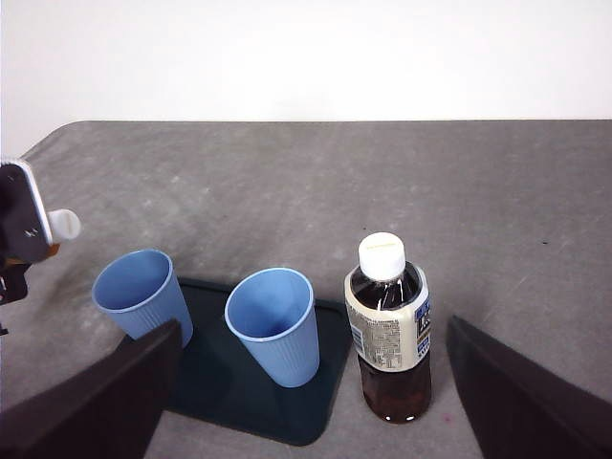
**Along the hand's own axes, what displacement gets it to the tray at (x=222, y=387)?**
9.7cm left, 25.0cm down, 26.1cm forward

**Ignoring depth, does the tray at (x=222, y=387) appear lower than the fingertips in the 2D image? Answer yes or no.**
yes

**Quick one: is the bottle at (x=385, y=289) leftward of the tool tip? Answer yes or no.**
no

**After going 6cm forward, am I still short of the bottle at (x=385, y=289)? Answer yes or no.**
yes

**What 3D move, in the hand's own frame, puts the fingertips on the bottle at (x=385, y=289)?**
4.9cm right, 7.3cm down, 15.4cm forward

